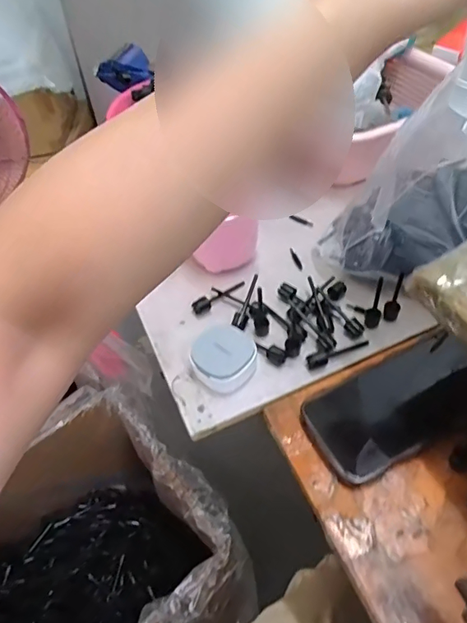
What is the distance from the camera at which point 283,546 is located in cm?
88.4

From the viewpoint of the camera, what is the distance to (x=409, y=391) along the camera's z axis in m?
0.490

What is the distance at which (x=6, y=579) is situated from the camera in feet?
2.391

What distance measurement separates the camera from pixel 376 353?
0.424 meters

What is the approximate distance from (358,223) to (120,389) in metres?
0.460

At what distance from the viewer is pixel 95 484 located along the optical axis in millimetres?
824

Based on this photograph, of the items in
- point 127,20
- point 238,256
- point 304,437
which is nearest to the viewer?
point 304,437

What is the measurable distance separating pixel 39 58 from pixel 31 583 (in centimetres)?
127.1

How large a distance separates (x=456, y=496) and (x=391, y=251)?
20.4cm

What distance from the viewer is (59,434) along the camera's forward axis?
0.710 metres

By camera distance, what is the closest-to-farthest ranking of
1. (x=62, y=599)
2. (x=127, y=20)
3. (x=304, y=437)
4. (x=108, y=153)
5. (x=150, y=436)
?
(x=108, y=153) < (x=304, y=437) < (x=150, y=436) < (x=62, y=599) < (x=127, y=20)

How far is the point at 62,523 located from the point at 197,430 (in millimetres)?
547

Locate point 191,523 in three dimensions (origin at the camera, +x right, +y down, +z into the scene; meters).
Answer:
(-0.054, 0.280, 0.624)

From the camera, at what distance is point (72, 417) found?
0.704 metres

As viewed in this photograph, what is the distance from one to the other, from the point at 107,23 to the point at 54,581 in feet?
4.156

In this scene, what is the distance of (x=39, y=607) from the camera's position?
2.366 ft

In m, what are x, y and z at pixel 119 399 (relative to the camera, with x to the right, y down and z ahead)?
(-0.174, 0.134, 0.727)

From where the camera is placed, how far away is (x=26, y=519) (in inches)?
30.74

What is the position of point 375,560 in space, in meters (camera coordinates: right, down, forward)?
(0.098, 0.172, 0.324)

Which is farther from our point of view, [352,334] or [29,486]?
[29,486]

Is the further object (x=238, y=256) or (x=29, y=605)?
(x=29, y=605)

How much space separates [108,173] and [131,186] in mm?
10

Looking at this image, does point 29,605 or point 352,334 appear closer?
point 352,334
